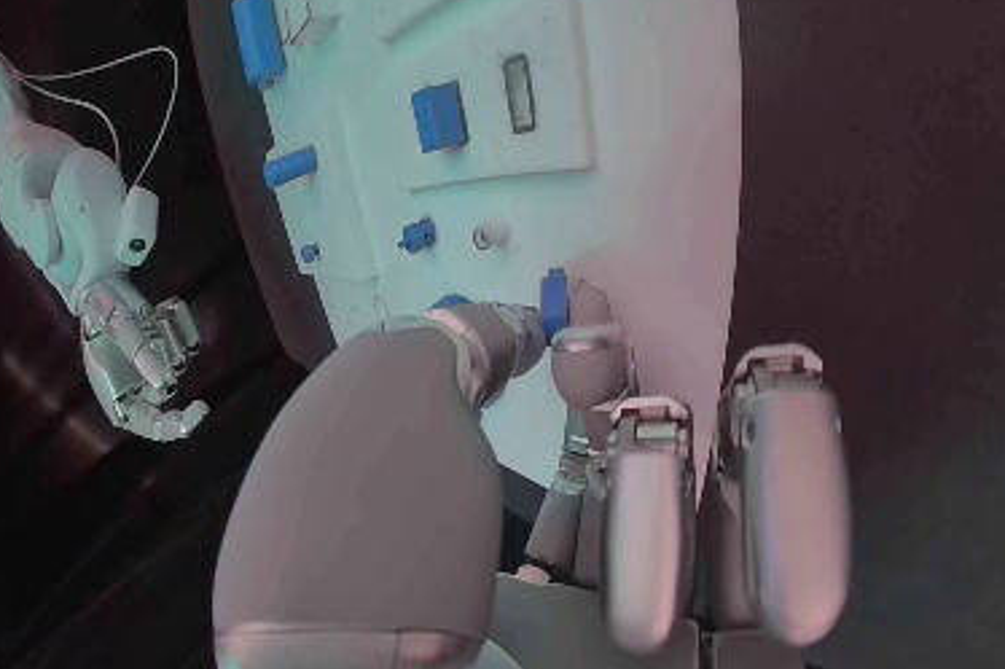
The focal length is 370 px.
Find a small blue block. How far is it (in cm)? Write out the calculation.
Location: (439, 111)
Opposite edges: (433, 86), (446, 146)
Apparent size = √((446 − 433)² + (146 − 86)²) = 61 px
Actual size ≈ 2.1 cm
Distance = focal length × actual size / apparent size = 370 × 2.1 / 61 = 12.7 cm
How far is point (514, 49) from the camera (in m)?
0.116
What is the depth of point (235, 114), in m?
0.336
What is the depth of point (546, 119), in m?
0.123
